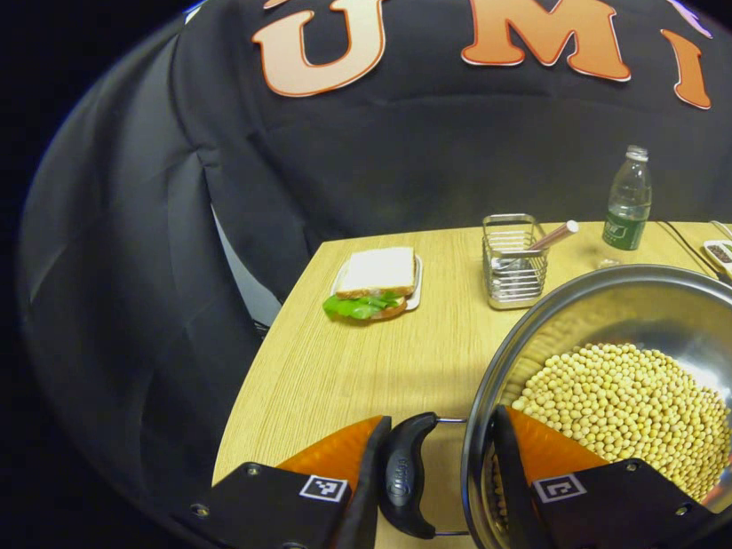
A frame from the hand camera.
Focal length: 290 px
Input: quick q: pixel (674, 289) farther from cam than pixel (484, 104)? Answer yes or no.
Output: no
Input: Tell me the distance from the viewpoint to the pot at (642, 312). In meters, please. Just the number.
Output: 0.133
Input: So how far away from us is pixel (346, 133) in this picture in meters? Just the number.
Output: 0.525
Input: Please tell me whether pixel (507, 146) or pixel (624, 385) is farther from the camera.
Output: pixel (507, 146)
